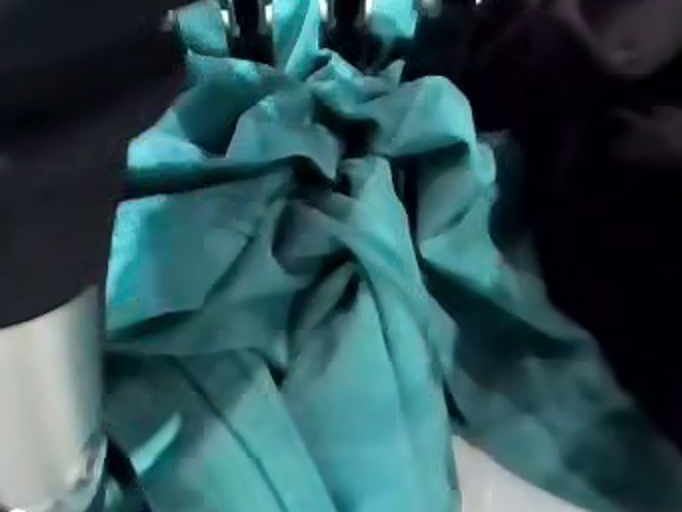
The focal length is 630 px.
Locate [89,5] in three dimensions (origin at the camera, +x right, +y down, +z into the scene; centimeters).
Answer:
(-2.1, -2.1, 4.8)

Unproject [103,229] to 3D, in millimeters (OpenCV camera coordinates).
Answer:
(-26, -3, 65)

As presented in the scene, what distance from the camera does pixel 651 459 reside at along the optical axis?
0.509 feet

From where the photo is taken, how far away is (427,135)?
14.1cm

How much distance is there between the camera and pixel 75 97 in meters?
0.054

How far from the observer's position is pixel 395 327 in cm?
12.3

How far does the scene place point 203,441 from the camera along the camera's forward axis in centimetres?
10.8

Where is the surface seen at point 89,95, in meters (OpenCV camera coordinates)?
(-0.023, -0.015, 0.054)

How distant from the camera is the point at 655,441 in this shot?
156mm

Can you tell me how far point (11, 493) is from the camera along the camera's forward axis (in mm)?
77

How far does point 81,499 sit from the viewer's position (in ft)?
0.277

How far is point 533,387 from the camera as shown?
157 millimetres
